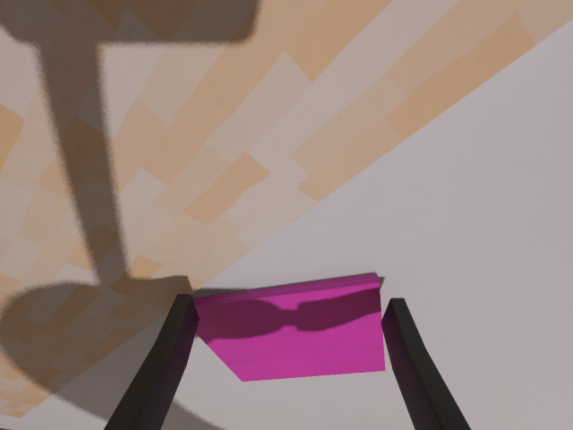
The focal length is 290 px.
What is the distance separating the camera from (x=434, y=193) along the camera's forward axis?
10.5 cm

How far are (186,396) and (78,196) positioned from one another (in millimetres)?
229

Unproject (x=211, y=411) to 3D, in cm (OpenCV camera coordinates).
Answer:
(-7.5, 19.8, 28.8)

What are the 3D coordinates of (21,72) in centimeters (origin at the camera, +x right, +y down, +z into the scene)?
(-7.3, -3.9, 7.8)

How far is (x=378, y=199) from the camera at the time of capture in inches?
4.20

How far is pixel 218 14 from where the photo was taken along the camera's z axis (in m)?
0.069

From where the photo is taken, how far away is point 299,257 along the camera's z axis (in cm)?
12.9

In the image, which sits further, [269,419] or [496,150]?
[269,419]

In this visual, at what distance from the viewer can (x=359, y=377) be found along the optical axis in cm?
22.2

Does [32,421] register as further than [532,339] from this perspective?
Yes

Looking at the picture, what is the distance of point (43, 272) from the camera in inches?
5.45

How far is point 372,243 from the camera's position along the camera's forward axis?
4.82 inches

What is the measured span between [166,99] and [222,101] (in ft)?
0.053

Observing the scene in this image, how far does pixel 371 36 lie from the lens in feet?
0.235

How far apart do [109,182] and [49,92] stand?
0.031m

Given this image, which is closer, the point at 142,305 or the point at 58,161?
the point at 58,161

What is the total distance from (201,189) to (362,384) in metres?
0.216
